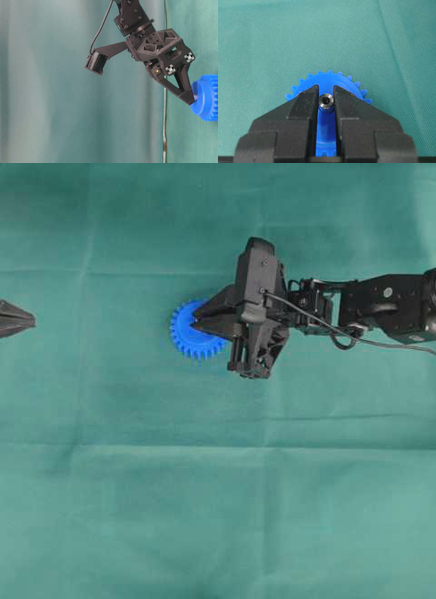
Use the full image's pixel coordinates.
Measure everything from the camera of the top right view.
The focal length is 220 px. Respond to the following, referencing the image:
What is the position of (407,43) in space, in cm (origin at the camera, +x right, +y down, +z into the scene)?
(9.3, -4.7, 25.3)

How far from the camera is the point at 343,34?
0.857ft

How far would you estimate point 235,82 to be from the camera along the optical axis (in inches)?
9.30

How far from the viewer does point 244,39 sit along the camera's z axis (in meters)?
0.262

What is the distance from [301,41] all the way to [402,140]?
0.657 ft

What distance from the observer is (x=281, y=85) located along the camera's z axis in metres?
0.234

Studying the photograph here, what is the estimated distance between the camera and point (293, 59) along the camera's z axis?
0.813ft

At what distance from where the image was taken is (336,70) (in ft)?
0.788

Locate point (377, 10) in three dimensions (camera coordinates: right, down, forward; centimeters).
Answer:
(6.5, -9.3, 27.7)

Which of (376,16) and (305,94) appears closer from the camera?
(305,94)

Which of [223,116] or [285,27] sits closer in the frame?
[223,116]

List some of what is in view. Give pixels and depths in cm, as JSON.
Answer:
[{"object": "pin", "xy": [326, 100], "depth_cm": 15.0}]

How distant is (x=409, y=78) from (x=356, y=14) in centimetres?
10.4

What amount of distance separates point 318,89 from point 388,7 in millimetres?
188

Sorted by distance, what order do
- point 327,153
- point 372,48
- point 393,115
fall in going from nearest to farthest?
point 327,153 < point 393,115 < point 372,48

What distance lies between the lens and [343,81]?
183 mm

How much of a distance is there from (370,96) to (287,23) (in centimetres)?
13.4

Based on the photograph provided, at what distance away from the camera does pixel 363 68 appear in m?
0.240
